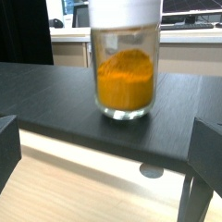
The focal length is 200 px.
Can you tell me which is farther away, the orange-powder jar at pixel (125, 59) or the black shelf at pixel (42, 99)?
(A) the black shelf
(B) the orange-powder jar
(A)
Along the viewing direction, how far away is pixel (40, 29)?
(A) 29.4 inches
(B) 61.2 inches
(B)
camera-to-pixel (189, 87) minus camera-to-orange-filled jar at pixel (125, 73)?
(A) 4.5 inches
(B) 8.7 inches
(A)
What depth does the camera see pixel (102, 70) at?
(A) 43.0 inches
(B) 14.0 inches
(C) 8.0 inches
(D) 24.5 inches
(C)
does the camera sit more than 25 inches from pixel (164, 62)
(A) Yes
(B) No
(A)
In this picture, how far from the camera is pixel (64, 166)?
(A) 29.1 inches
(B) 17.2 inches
(B)
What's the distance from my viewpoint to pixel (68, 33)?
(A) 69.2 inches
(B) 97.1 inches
(A)
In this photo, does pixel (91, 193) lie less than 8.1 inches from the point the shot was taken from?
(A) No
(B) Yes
(A)
